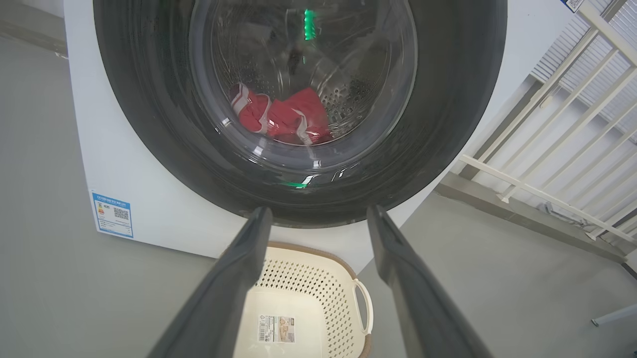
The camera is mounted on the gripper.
Operator: What distance is pixel (70, 191) from the camera at? [cm] Leave out the unit.
Robot: 55.5
Operator: the drum at (344, 95) further from lens than pixel (533, 180)
(Y/N)
Robot: N
Operator: Next: pixel (285, 107) or pixel (545, 147), which is closer to the camera?
Robot: pixel (285, 107)
Operator: Say whether pixel (341, 98) is located less than 30 centimeters from the camera that shot this. (Y/N)
Robot: N
Operator: How far away does pixel (478, 78) sit from the point where this was shot? [cm] Leave out the unit.
Robot: 29.4
Operator: Estimate the true distance between the drum at (344, 95) and pixel (285, 192). [cm] Leave out the unit.
Robot: 20.7
Operator: Distance of pixel (285, 192) from the lens? [cm] Leave out the unit.
Robot: 40.0
